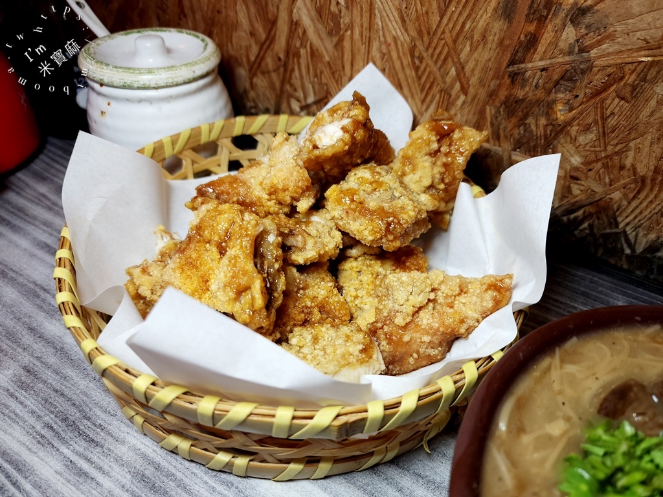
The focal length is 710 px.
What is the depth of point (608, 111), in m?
0.335
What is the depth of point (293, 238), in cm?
31.5
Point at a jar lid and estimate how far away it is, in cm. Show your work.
Location: (149, 58)
Edges: (78, 61), (220, 54)
Apparent span = √((220 − 78)² + (61 − 54)²) = 142 px
Real span ≈ 7.9 cm
Depth = focal length × real span / apparent span = 710 × 7.9 / 142 = 39.5 cm
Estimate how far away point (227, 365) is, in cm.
26.0
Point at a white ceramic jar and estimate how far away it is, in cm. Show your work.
Location: (153, 85)
Edges: (87, 91), (220, 78)
Apparent span = √((220 − 87)² + (91 − 78)²) = 134 px
Real span ≈ 7.4 cm
Depth = focal length × real span / apparent span = 710 × 7.4 / 134 = 39.2 cm
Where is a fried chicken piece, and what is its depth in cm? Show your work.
Location: (416, 307)
Edges: (346, 299), (505, 305)
Apparent span = √((505 − 346)² + (305 − 299)²) = 159 px
Real span ≈ 7.1 cm
Depth = focal length × real span / apparent span = 710 × 7.1 / 159 = 31.7 cm
